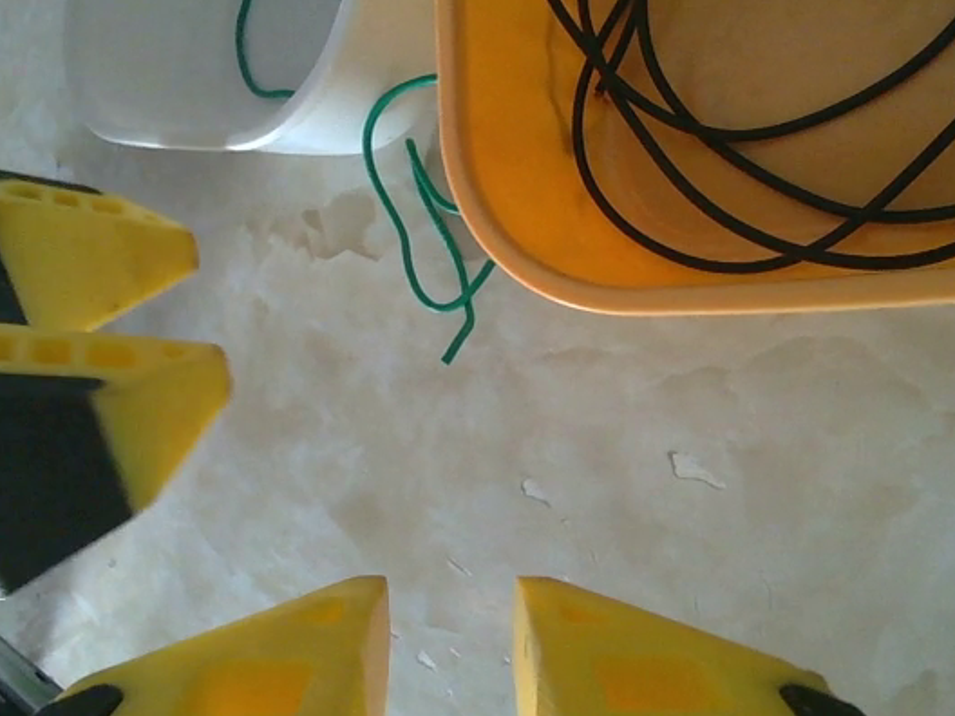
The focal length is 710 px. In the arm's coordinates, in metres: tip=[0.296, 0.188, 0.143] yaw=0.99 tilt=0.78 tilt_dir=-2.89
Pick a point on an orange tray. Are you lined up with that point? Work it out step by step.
Orange tray: at (501, 174)
Where the gripper would land, going straight down: (724, 484)
Error right in the image ≈ -0.039 m
Error up in the image ≈ 0.082 m
Image right, in the arm's axes = (cos(yaw), sin(yaw)) = (cos(0.99), sin(0.99)) = (0.549, 0.836)
Image up, in the arm's axes = (-sin(yaw), cos(yaw)) = (-0.836, 0.549)
Move = error right × image right + error up × image up = -0.039 × (0.549, 0.836) + 0.082 × (-0.836, 0.549) = (-0.090, 0.012) m
Target = tip + move = (0.296, 0.188) + (-0.090, 0.012) = (0.206, 0.200) m
Length of the move = √((-0.090)² + 0.012²) = 0.091 m
Lined up (within 0.02 m)? 0.091 ≥ 0.02, so no
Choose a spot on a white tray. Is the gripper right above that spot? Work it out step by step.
White tray: at (158, 65)
Where the gripper would land, going straight down: (724, 484)
Error right in the image ≈ -0.229 m
Error up in the image ≈ 0.167 m
Image right, in the arm's axes = (cos(yaw), sin(yaw)) = (cos(0.99), sin(0.99)) = (0.549, 0.836)
Image up, in the arm's axes = (-sin(yaw), cos(yaw)) = (-0.836, 0.549)
Move = error right × image right + error up × image up = -0.229 × (0.549, 0.836) + 0.167 × (-0.836, 0.549) = (-0.265, -0.100) m
Target = tip + move = (0.296, 0.188) + (-0.265, -0.100) = (0.031, 0.088) m
Length of the move = √((-0.265)² + (-0.100)²) = 0.283 m
Lined up (within 0.02 m)? 0.283 ≥ 0.02, so no
